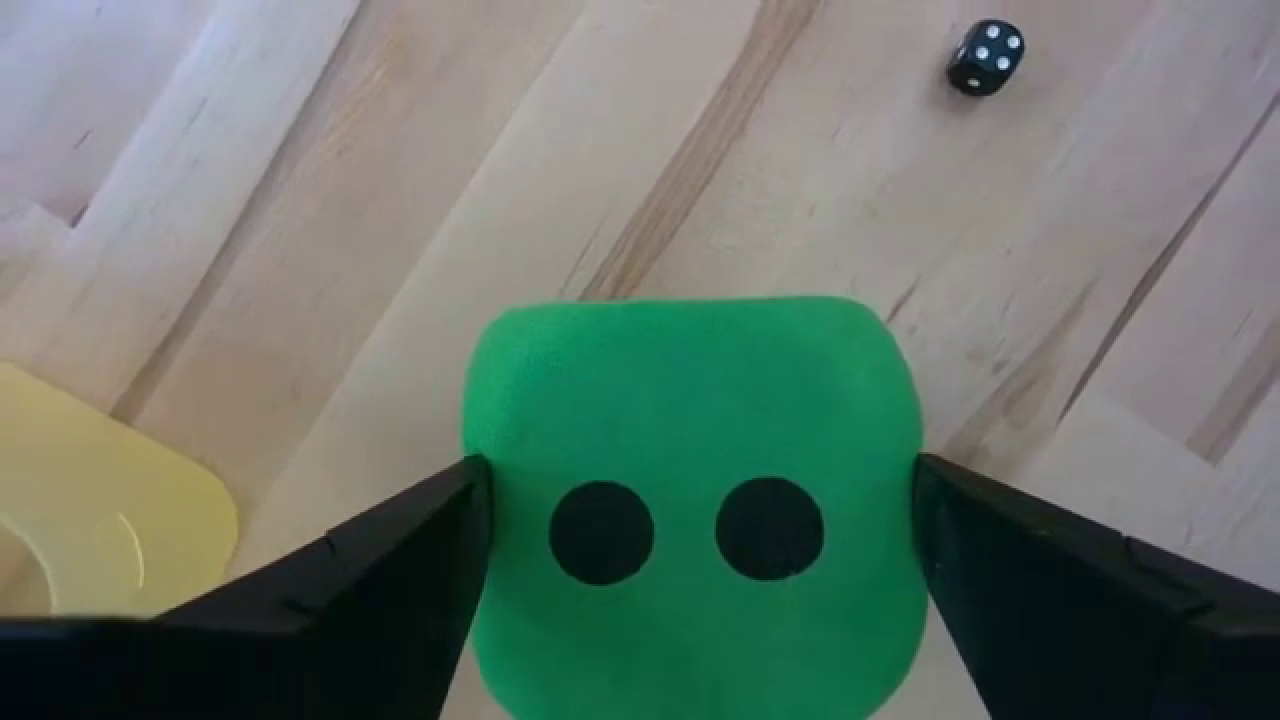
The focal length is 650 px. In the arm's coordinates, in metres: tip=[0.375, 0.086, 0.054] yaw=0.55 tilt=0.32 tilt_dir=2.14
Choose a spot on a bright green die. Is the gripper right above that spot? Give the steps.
Bright green die: at (673, 401)
Going straight down, the gripper lands at: (705, 478)
Offset right in the picture ≈ -0.006 m
Offset up in the picture ≈ 0.014 m
Picture right, in the arm's axes = (cos(yaw), sin(yaw)) = (cos(0.55), sin(0.55)) = (0.853, 0.523)
Picture up, in the arm's axes = (-sin(yaw), cos(yaw)) = (-0.523, 0.853)
Move = offset right × picture right + offset up × picture up = -0.006 × (0.853, 0.523) + 0.014 × (-0.523, 0.853) = (-0.012, 0.009) m
Target = tip + move = (0.375, 0.086) + (-0.012, 0.009) = (0.363, 0.095) m
Length of the move = √((-0.012)² + 0.009²) = 0.015 m
Lined up (within 0.02 m)? 0.015 < 0.02, so yes
